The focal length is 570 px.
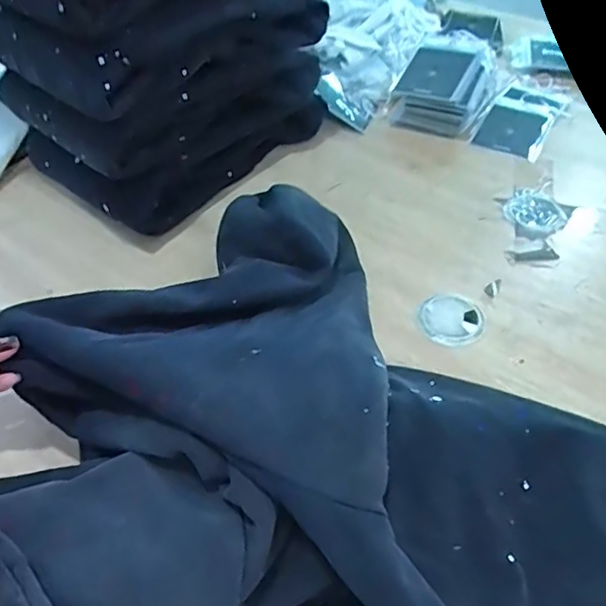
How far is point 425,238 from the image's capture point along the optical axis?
24.50 inches

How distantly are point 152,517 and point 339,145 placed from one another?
56.3cm

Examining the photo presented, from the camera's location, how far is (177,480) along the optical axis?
0.371m

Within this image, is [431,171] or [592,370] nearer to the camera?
[592,370]

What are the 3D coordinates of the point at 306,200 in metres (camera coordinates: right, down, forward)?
(0.003, -0.106, 0.588)

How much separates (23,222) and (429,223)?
0.476 m

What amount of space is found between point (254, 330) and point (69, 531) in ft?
0.649

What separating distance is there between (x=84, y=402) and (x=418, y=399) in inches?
9.72

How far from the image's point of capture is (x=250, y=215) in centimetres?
57.2

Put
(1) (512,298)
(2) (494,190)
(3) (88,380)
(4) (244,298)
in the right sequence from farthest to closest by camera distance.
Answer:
(2) (494,190)
(1) (512,298)
(4) (244,298)
(3) (88,380)

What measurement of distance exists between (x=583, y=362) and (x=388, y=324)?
180 mm

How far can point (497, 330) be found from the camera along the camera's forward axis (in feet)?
1.790

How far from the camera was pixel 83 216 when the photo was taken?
0.657 metres

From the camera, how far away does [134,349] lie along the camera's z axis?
41.1cm

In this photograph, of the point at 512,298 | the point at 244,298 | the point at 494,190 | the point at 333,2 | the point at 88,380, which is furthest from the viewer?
the point at 333,2

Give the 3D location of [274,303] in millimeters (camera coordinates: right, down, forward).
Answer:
(-26, 0, 508)

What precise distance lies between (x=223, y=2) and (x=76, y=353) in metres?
0.378

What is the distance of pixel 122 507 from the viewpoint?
35.0 cm

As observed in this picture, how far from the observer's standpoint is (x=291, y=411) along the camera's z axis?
375 mm

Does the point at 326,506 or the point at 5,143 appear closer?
the point at 326,506

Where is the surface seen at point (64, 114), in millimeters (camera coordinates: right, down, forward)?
(-238, -188, 568)

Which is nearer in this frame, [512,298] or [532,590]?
[532,590]

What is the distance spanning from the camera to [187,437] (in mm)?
370
